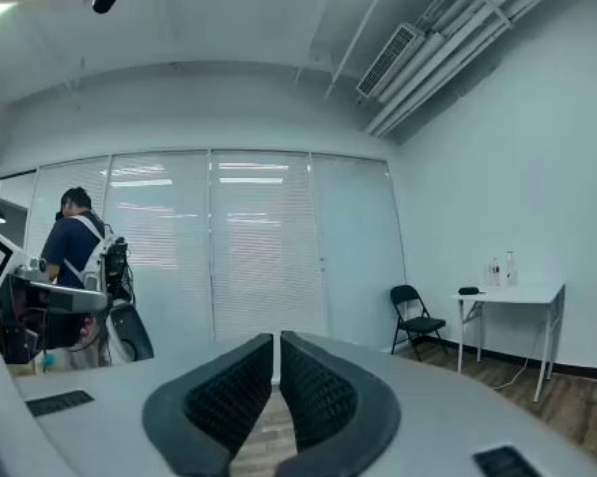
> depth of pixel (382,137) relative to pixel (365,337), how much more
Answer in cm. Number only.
49
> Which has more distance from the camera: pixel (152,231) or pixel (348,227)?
pixel (348,227)
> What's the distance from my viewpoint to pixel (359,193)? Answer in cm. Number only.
240
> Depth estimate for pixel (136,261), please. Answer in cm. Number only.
158
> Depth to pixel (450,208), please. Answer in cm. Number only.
198
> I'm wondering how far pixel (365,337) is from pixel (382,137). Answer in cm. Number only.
260
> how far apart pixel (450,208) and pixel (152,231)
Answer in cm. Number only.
306
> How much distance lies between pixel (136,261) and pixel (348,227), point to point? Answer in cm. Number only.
220
